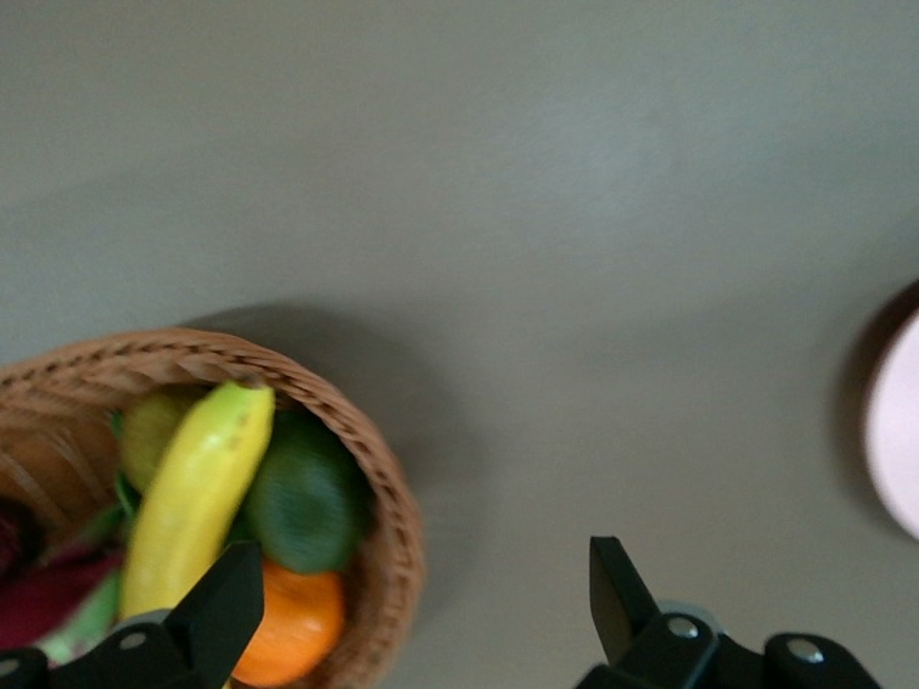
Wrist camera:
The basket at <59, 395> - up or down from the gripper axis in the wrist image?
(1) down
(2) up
2
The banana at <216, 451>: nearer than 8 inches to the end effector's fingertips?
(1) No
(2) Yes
2
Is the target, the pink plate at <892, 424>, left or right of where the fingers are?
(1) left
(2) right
2
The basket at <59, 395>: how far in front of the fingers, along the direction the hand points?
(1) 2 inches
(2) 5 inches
2
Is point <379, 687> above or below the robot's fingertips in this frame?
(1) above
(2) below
2
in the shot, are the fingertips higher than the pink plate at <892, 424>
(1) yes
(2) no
2
